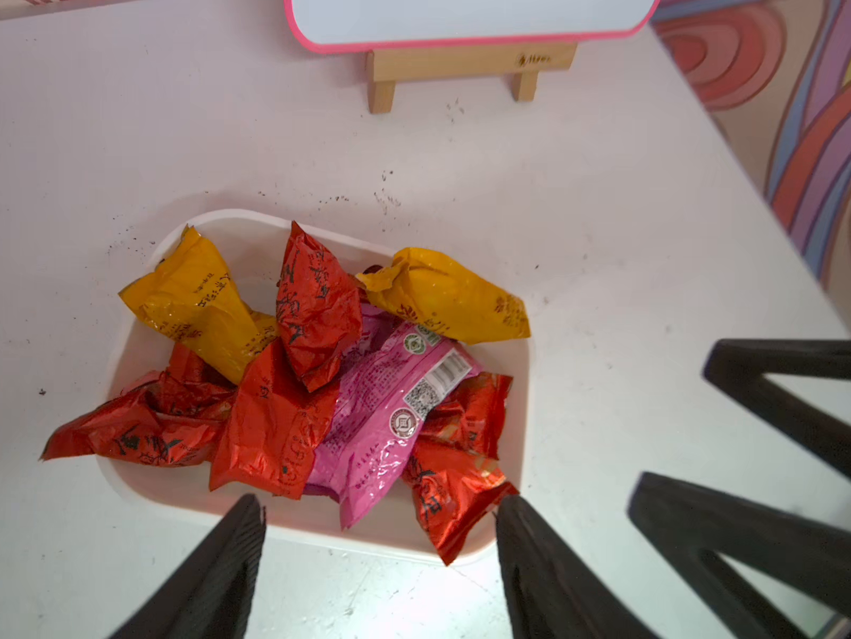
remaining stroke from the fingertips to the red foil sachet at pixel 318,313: 4.4 inches
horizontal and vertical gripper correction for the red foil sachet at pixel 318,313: Left by 1.3 inches and up by 0.0 inches
